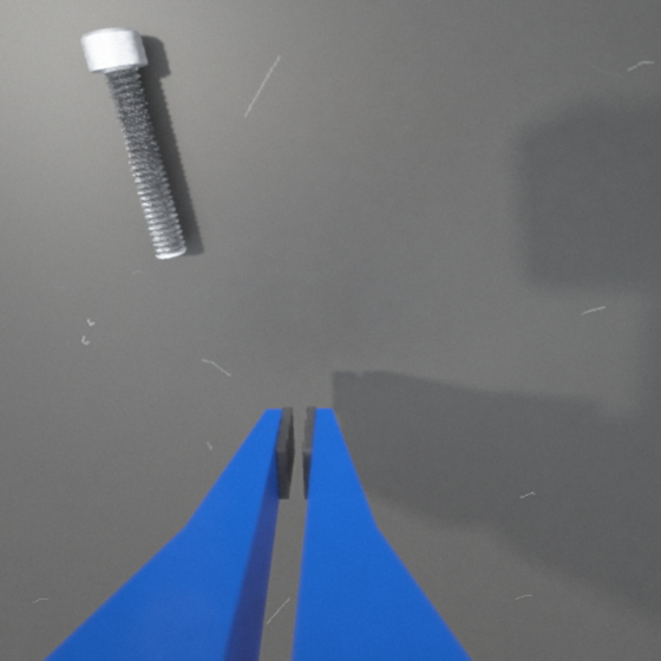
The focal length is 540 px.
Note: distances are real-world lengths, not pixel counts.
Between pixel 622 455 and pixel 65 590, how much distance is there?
194 millimetres

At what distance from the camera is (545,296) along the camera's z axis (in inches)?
5.87

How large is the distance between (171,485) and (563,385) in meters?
0.125

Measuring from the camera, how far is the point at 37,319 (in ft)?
0.486

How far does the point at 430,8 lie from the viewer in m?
0.121

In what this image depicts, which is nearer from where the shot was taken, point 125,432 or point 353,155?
point 353,155

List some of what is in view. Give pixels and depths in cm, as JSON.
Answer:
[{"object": "bolt", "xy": [119, 69], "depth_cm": 11.5}]

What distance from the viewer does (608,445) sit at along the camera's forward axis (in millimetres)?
169

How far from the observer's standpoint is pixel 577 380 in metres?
0.160

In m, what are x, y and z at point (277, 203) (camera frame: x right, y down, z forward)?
(-0.013, -0.032, 0.137)

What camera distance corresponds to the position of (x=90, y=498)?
0.173 metres

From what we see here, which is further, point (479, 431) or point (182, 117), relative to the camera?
point (479, 431)

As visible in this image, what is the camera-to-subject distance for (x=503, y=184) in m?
0.137

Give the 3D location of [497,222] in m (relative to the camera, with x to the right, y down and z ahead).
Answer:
(0.044, -0.028, 0.140)

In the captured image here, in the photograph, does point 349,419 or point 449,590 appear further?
point 449,590

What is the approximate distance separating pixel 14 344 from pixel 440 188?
12.4 cm

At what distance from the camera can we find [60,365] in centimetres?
15.4

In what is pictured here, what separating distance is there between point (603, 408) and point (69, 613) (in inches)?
7.71
